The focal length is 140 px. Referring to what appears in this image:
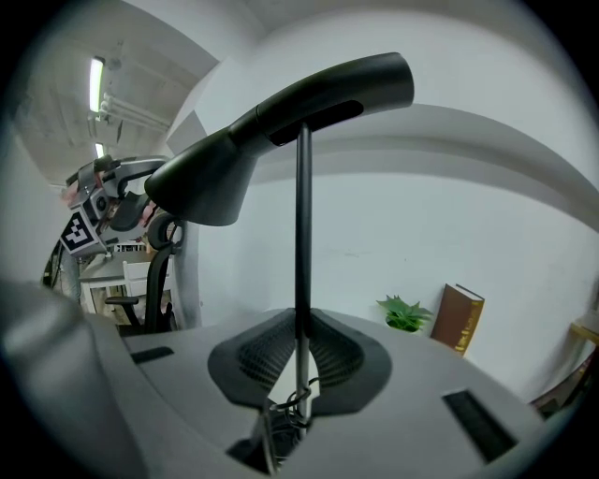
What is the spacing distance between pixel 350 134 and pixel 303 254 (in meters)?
0.535

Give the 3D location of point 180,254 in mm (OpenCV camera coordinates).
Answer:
(-651, 85, 625)

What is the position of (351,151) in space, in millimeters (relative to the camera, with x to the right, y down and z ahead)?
(182, -315, 449)

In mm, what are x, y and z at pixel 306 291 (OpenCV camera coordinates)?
(4, 40, 102)

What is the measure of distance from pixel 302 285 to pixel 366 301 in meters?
0.408

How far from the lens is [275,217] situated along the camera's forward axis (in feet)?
1.898

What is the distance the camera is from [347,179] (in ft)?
1.491

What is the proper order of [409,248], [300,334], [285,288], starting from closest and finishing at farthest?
[300,334]
[409,248]
[285,288]

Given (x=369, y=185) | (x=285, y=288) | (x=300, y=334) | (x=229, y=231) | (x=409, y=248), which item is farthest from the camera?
(x=229, y=231)

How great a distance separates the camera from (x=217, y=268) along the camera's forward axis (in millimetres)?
613

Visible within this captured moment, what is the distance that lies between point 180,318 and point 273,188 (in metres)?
0.975

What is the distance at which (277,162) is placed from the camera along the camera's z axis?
592 mm

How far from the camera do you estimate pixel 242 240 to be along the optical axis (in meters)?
0.658

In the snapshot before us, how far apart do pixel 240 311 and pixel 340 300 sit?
0.525 metres

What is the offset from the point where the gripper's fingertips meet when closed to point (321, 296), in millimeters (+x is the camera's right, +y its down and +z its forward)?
(79, 151, 369)

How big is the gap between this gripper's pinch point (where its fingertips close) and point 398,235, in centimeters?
41.4

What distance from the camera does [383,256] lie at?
0.398 m

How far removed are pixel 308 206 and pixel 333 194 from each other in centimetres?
41.0

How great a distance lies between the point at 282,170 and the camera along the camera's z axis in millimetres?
578

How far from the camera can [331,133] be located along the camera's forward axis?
0.440 meters

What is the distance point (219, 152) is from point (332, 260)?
1.411ft

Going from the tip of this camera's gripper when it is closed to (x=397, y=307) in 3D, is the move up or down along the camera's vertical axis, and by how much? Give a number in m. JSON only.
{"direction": "down", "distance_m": 0.146}

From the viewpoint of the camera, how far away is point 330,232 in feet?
1.554

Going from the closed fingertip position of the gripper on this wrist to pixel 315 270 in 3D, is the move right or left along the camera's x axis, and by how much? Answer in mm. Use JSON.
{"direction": "right", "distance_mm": 60}

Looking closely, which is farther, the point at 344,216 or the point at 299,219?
the point at 344,216

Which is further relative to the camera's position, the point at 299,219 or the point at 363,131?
the point at 363,131

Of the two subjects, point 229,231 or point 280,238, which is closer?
point 280,238
